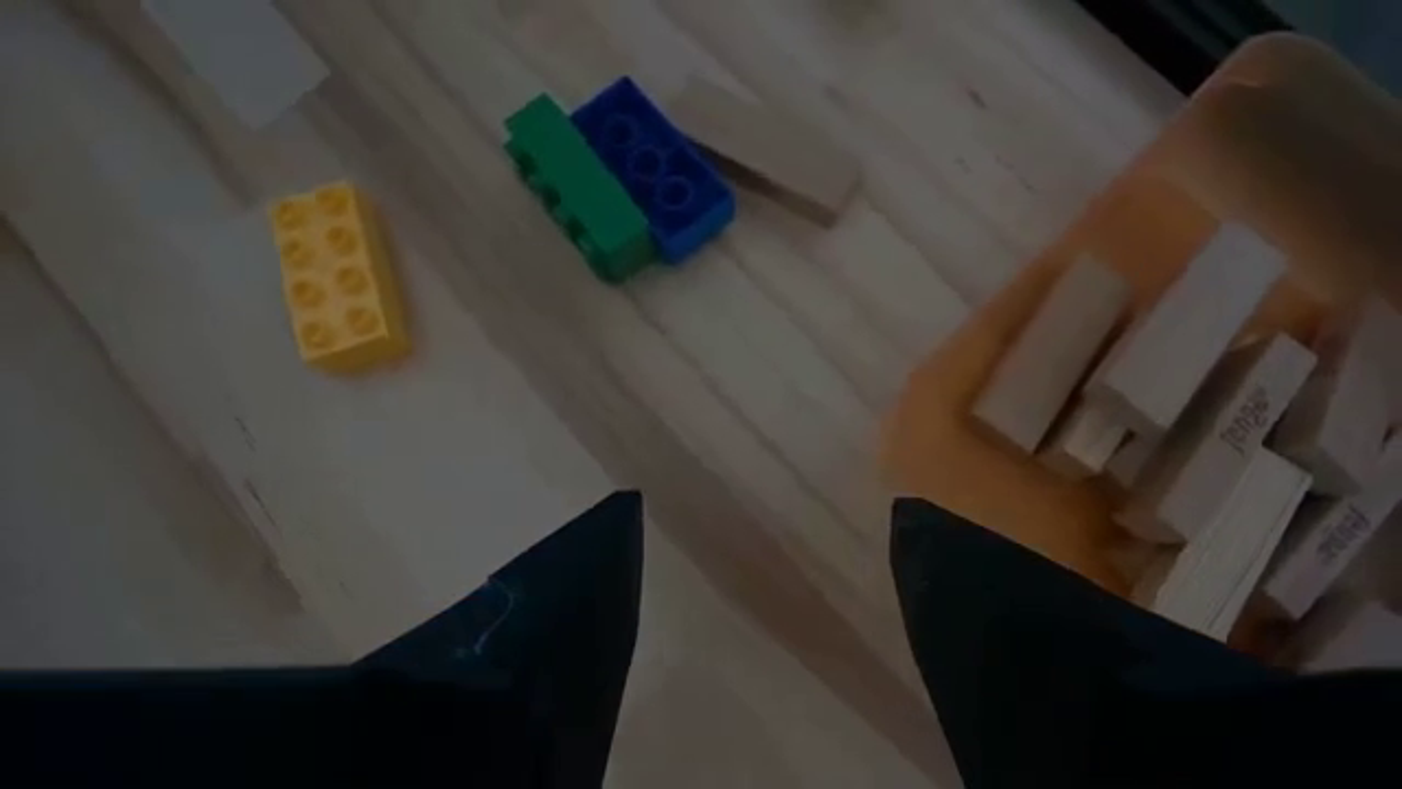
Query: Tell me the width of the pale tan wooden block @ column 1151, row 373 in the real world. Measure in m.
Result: 0.025 meters
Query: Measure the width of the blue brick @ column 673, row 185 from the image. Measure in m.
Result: 0.028 meters
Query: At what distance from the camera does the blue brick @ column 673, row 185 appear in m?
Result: 0.257 meters
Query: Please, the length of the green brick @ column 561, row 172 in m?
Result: 0.069 meters
